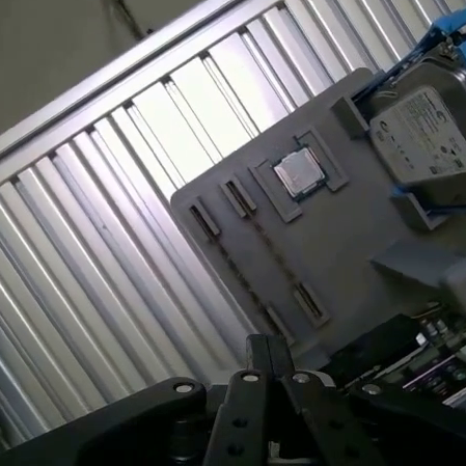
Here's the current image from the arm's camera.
the processor chip at pixel [300, 172] physical width - 0.033 metres
sensor-to-processor chip at pixel [300, 172] distance - 0.340 metres
